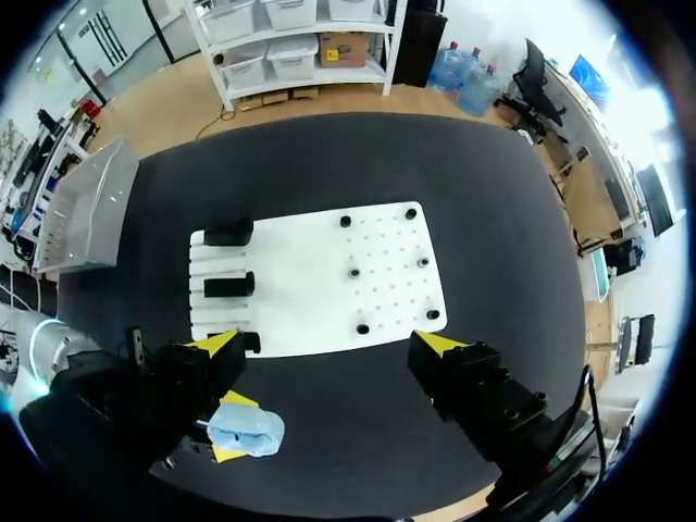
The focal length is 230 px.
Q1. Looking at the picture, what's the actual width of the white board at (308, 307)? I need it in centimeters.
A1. roughly 15.7 centimeters

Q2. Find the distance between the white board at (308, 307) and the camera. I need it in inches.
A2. Depth: 9.3 inches.

